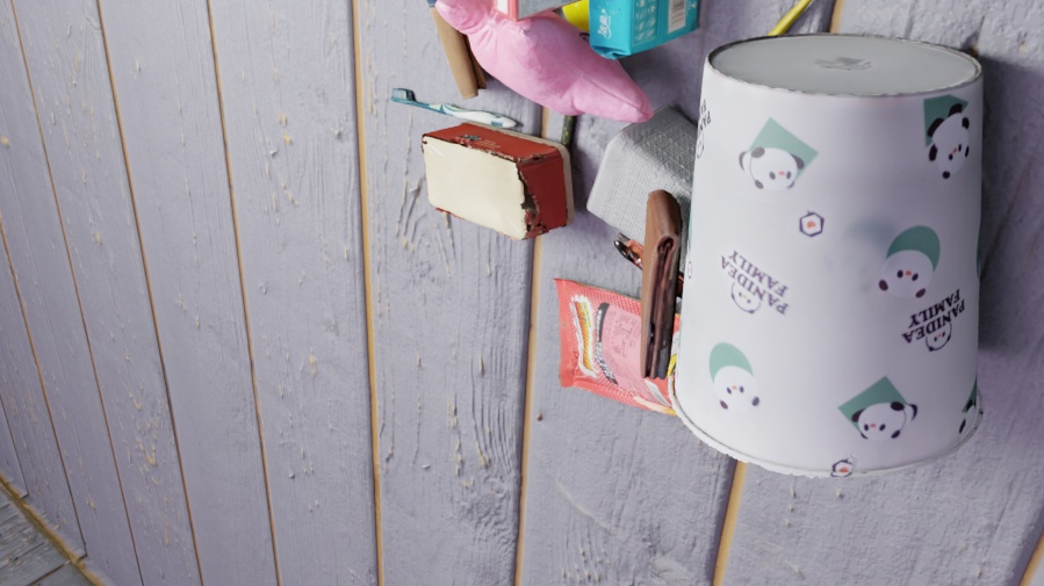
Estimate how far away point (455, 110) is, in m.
1.101
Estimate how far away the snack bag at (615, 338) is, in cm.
104.8
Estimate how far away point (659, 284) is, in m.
0.807
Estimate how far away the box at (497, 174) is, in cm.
104.7
